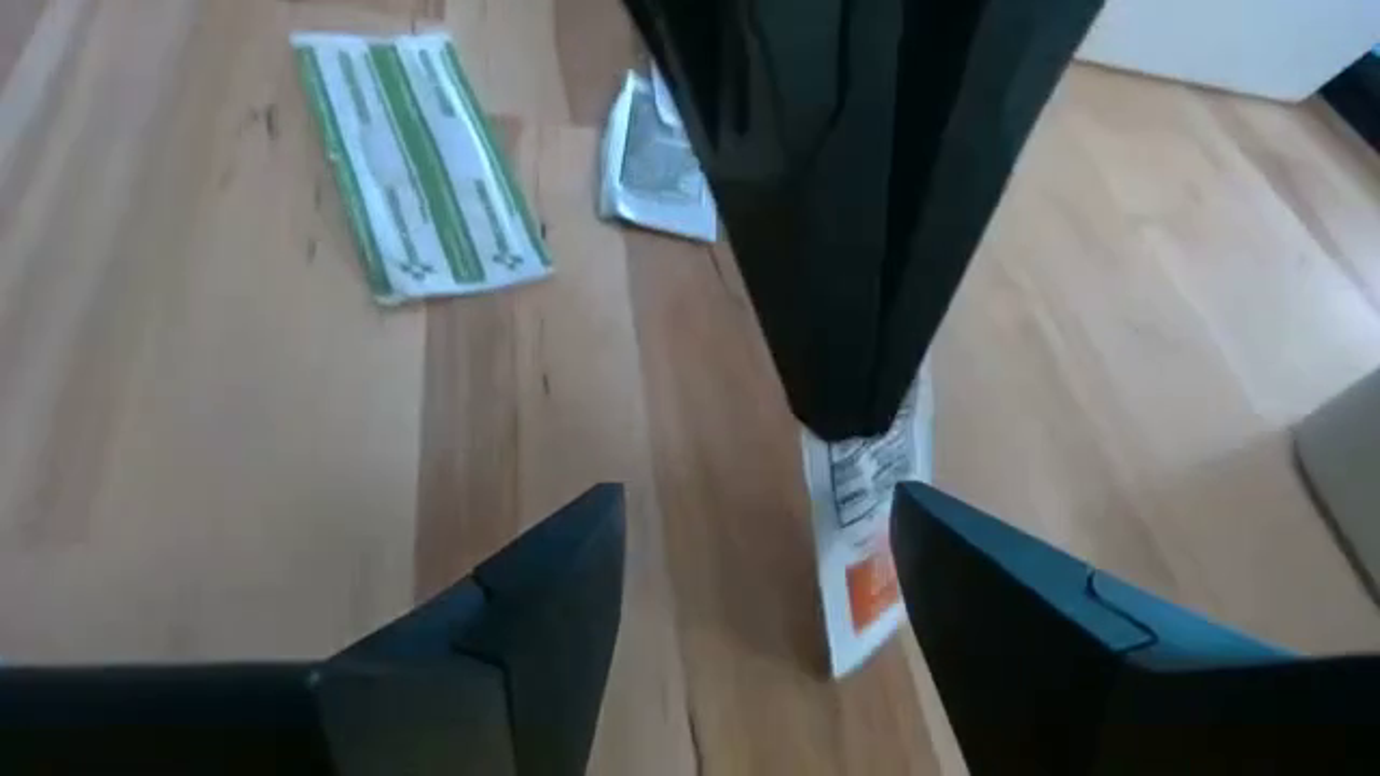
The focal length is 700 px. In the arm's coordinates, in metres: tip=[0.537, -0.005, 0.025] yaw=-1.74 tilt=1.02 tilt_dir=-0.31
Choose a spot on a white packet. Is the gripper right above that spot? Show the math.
White packet: at (654, 160)
Spot straight below the gripper: (772, 504)
Gap right in the image ≈ -0.021 m
Gap up in the image ≈ 0.110 m
Image right, in the arm's axes = (cos(yaw), sin(yaw)) = (cos(-1.74), sin(-1.74)) = (-0.168, -0.986)
Image up, in the arm's axes = (-sin(yaw), cos(yaw)) = (0.986, -0.168)
Move = gap right * image right + gap up * image up = -0.021 * (-0.168, -0.986) + 0.110 * (0.986, -0.168) = (0.112, 0.002) m
Target = tip + move = (0.537, -0.005) + (0.112, 0.002) = (0.649, -0.003) m
Length of the move = sqrt(0.112^2 + 0.002^2) = 0.112 m
Lined up (within 0.02 m)? 0.112 >= 0.02, so no
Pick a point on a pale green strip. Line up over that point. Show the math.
Pale green strip: at (415, 160)
Spot straight below the gripper: (772, 504)
Gap right in the image ≈ -0.079 m
Gap up in the image ≈ 0.093 m
Image right, in the arm's axes = (cos(yaw), sin(yaw)) = (cos(-1.74), sin(-1.74)) = (-0.168, -0.986)
Image up, in the arm's axes = (-sin(yaw), cos(yaw)) = (0.986, -0.168)
Move = gap right * image right + gap up * image up = -0.079 * (-0.168, -0.986) + 0.093 * (0.986, -0.168) = (0.105, 0.062) m
Target = tip + move = (0.537, -0.005) + (0.105, 0.062) = (0.642, 0.057) m
Length of the move = sqrt(0.105^2 + 0.062^2) = 0.122 m
Lined up before the move (within 0.02 m)? 0.122 >= 0.02, so no
